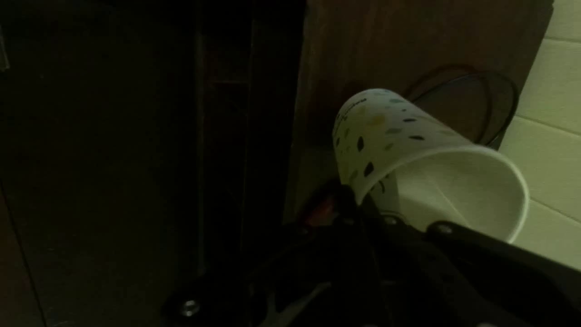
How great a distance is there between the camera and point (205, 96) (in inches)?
17.52

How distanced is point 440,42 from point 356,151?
0.506ft

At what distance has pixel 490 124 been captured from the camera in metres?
0.355

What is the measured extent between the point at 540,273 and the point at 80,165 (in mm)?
459

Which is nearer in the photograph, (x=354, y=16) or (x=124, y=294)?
(x=354, y=16)

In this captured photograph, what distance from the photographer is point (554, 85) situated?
341 mm

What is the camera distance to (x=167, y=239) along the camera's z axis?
0.516 m

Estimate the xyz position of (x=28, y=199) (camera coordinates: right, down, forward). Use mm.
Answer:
(-316, 41, 399)

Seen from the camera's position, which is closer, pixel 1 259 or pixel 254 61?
pixel 254 61

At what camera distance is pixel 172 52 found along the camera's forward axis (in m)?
0.405

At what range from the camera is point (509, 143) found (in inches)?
15.35

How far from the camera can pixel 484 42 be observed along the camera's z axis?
0.290 m

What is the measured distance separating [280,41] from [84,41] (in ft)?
0.746

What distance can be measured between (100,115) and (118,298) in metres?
0.297

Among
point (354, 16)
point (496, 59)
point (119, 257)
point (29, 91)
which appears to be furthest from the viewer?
point (119, 257)

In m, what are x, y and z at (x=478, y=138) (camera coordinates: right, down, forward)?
(0.201, -0.029, 0.360)

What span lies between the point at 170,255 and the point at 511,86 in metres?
0.508

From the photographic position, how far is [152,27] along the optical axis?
1.262ft

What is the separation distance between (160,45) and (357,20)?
270 mm

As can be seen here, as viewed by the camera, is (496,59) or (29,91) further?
(29,91)

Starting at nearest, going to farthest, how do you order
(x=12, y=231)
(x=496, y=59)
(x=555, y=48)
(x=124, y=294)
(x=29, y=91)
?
1. (x=496, y=59)
2. (x=555, y=48)
3. (x=29, y=91)
4. (x=12, y=231)
5. (x=124, y=294)

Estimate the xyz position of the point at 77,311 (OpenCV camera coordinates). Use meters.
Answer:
(-0.318, 0.217, 0.494)

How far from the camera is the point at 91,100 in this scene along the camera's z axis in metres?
0.386
